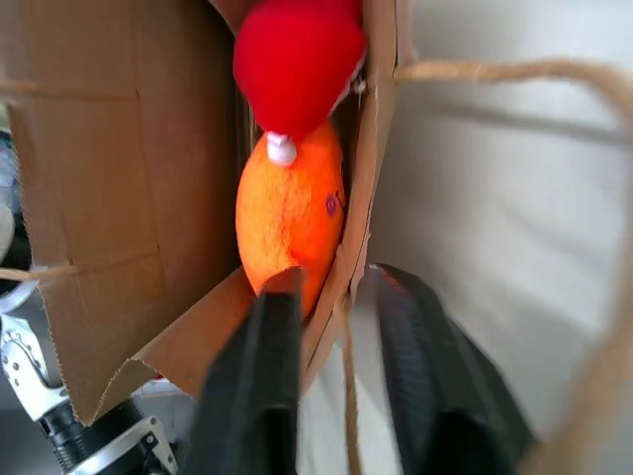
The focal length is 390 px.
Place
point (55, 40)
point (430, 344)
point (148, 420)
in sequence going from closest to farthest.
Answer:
point (430, 344) → point (55, 40) → point (148, 420)

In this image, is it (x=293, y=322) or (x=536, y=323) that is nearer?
(x=293, y=322)

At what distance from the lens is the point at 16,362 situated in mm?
254

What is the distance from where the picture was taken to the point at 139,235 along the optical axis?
15.6 centimetres

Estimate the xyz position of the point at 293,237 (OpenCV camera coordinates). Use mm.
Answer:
(-6, 1, 135)

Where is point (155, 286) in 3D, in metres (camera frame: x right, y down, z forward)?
(-0.065, 0.022, 0.164)

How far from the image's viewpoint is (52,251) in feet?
0.428

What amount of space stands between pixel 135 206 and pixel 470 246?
131mm

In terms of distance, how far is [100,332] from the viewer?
14.7 cm

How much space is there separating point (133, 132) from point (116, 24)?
3.6 cm

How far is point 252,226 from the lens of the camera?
0.140 meters

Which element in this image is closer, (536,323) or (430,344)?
(430,344)

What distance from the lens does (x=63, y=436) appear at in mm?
254

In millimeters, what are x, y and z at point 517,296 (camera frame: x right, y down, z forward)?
(70, 21, 132)

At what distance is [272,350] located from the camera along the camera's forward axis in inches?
2.70

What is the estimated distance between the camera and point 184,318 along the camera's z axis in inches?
5.99

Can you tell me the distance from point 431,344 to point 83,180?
12.5cm

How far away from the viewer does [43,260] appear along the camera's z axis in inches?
5.06

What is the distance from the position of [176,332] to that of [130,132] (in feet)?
0.252

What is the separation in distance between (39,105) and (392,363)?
0.410 feet

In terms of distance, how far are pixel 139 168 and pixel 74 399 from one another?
0.089 m

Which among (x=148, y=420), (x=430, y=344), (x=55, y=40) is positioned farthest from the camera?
(x=148, y=420)

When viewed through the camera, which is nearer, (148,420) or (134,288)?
(134,288)
